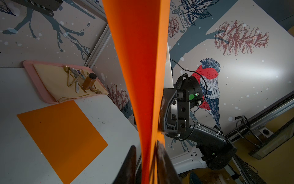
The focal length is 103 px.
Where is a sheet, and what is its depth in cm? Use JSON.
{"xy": [63, 136], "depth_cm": 41.8}
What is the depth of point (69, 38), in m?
0.615
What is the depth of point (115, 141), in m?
0.568
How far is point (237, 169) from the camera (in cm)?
59.9
